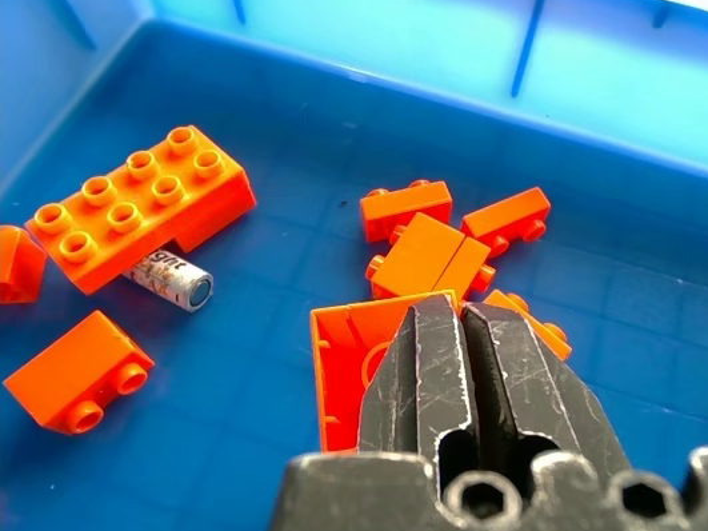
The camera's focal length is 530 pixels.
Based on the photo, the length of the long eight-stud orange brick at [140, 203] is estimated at 60mm.
